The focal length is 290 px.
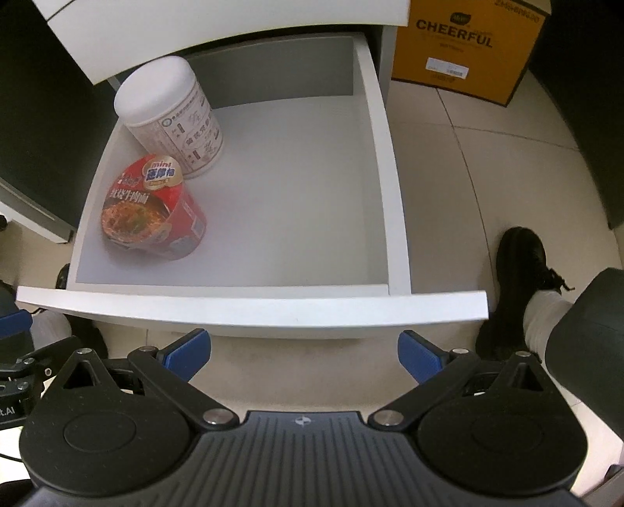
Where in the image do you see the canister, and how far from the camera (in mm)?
[172,117], 267 mm

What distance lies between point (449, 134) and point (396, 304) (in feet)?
1.808

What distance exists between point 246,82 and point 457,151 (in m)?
0.418

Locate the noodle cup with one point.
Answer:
(152,211)

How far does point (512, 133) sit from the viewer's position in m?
0.498

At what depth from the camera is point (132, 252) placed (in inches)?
12.43

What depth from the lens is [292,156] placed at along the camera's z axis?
0.364 m

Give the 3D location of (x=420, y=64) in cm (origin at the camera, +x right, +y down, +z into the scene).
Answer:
(27.0, -44.9, 50.4)

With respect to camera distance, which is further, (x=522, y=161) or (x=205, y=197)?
(x=522, y=161)

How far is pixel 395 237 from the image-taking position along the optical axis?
19.7 centimetres

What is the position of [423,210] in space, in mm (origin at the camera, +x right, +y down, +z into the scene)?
(211, -92, 464)

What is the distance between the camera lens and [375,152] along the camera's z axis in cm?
21.8

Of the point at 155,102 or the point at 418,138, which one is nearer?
the point at 155,102

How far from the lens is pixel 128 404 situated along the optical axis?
54 millimetres

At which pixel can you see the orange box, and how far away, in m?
(468, 46), 0.408 m

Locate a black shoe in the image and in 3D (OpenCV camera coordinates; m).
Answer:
[518, 273], at (0.344, 0.016, 0.365)

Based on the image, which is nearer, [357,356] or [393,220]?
[393,220]

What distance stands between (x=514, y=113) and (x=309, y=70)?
0.569 meters

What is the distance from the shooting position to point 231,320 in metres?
0.135

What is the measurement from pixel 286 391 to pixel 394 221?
301mm

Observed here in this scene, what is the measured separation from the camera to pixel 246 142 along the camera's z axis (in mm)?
380

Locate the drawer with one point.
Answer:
[253, 302]
